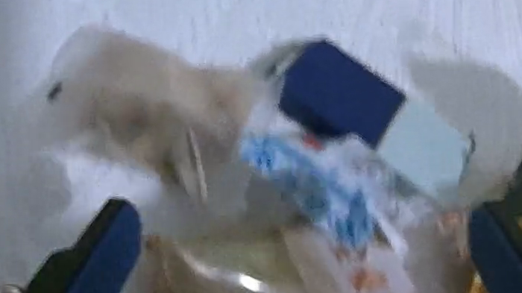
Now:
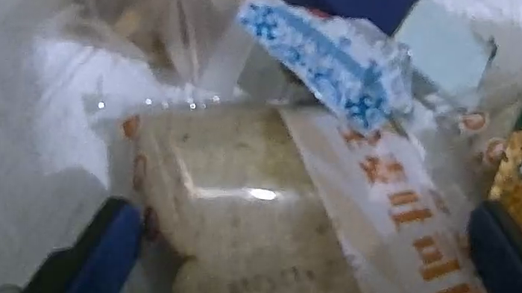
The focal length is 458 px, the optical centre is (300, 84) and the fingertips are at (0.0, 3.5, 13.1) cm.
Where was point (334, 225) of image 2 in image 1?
out of view
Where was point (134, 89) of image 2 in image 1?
[149, 205]
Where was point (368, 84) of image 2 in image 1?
[355, 208]
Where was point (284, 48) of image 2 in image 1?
[282, 178]
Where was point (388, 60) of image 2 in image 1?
[372, 184]
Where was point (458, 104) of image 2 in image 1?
[438, 204]
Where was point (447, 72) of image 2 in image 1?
[428, 173]
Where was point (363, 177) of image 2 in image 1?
[350, 289]
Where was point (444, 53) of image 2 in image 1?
[425, 155]
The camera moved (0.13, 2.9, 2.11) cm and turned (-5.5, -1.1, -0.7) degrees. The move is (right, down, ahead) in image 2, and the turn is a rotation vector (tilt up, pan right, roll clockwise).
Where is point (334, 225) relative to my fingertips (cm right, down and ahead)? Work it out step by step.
Same point in image 1: out of view, so can't triangulate
Depth by eye ≈ 11.1 cm
Right of the camera = (x − centre x) × depth / focal length = (334 − 300) × 11.1 / 458 = 0.8 cm
Down from the camera = (y − centre y) × depth / focal length = (225 − 84) × 11.1 / 458 = 3.4 cm
From the fingertips = (right, down, depth) − fingertips = (0.8, 3.4, 11.1) − (0.0, 3.5, 13.1) = (0.8, -0.1, -2.0) cm
Would the fingertips close on that exact spot? yes
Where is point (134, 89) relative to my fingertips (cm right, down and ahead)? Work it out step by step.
Same point in image 1: (149, 205)
Lens distortion: too large to triangulate
Depth by eye ≈ 15.7 cm
Right of the camera ≈ -6.0 cm
Down from the camera ≈ 0.2 cm
From the fingertips = (right, down, depth) − fingertips = (-6.0, 0.2, 15.7) − (0.0, 3.5, 13.1) = (-6.0, -3.3, 2.6) cm
Would the fingertips close on that exact spot? no
